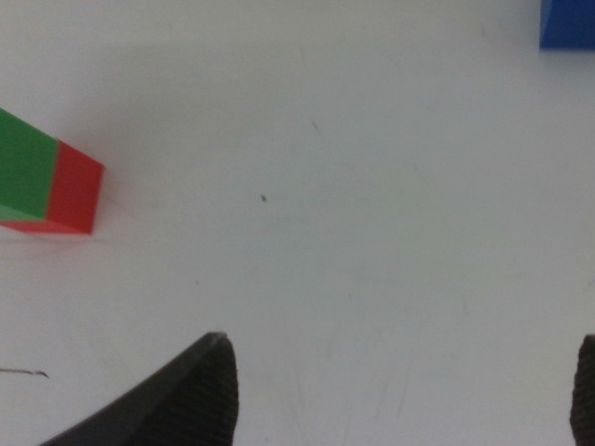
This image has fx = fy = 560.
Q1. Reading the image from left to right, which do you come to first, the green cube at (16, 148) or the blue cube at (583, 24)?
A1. the green cube

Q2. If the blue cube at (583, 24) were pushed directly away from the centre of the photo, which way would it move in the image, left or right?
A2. right

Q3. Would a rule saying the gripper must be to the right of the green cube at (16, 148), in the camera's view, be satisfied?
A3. yes

